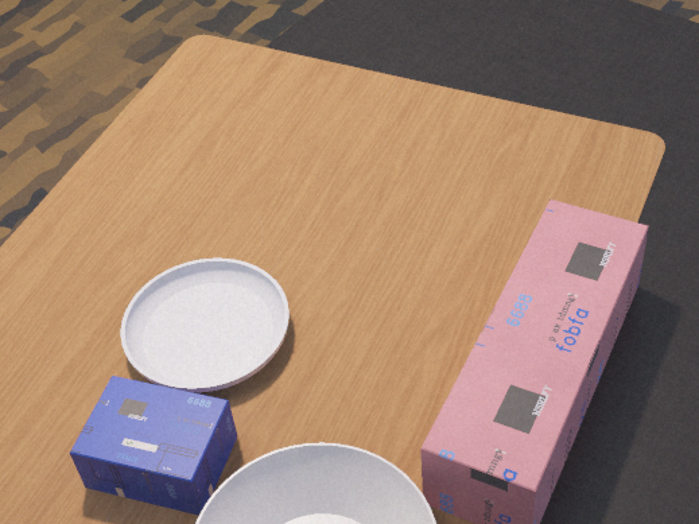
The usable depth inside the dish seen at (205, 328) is 1.3 cm.
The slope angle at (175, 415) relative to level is 0°.
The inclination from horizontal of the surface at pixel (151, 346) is 0°.
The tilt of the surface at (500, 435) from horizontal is 0°.
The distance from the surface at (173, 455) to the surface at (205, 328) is 13.4 cm.
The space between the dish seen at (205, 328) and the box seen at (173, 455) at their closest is 1.6 cm.
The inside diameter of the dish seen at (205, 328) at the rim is 11.1 cm.
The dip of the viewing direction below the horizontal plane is 47°.
